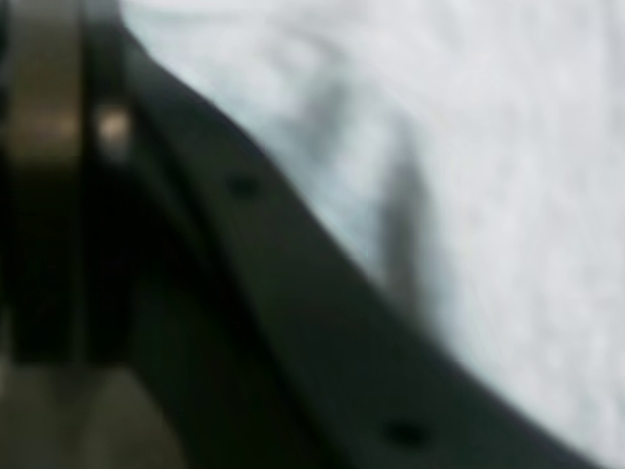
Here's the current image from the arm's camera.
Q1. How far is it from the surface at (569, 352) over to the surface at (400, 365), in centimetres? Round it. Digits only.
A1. 8

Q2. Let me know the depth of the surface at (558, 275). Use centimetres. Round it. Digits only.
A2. 14

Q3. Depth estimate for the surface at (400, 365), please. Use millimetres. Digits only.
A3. 71

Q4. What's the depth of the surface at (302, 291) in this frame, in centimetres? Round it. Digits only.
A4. 8

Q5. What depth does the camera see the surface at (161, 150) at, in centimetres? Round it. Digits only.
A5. 9

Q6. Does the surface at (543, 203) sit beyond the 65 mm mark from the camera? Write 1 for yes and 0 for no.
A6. 1

